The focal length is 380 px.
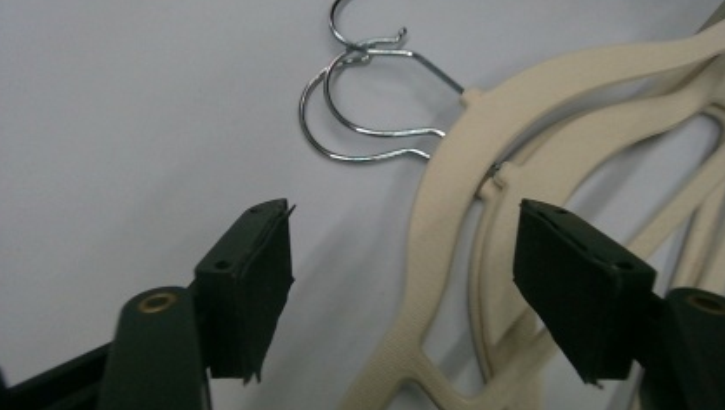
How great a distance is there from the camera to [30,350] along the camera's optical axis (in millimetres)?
121

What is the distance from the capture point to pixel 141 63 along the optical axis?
15.8cm

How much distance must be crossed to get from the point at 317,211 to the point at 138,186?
0.068 m

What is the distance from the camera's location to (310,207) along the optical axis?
0.445 feet

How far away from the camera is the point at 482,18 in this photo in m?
0.163

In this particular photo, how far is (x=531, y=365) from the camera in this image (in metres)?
0.114

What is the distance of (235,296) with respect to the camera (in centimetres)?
6.5

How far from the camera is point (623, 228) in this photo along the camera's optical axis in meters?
0.131

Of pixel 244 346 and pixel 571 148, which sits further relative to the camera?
pixel 571 148

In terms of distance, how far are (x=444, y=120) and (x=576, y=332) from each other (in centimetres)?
9.4

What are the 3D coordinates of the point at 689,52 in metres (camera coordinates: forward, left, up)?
(0.146, -0.128, 0.060)

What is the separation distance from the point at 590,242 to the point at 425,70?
0.343 ft

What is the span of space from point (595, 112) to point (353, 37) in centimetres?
10.2

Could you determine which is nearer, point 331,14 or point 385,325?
point 385,325

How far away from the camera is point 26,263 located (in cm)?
13.1

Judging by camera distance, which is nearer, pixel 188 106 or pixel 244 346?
pixel 244 346

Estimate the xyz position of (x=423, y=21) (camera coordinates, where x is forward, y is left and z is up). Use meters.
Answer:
(0.163, -0.026, 0.080)

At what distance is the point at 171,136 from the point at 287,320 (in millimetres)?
85

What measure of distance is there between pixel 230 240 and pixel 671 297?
7.9cm

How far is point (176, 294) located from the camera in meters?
0.066

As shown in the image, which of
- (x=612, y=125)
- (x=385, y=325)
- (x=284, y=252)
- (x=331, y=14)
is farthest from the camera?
(x=331, y=14)

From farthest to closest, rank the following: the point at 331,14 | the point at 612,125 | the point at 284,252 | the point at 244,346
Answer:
the point at 331,14
the point at 612,125
the point at 284,252
the point at 244,346

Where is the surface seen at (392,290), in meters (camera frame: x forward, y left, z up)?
(0.125, -0.010, -0.029)
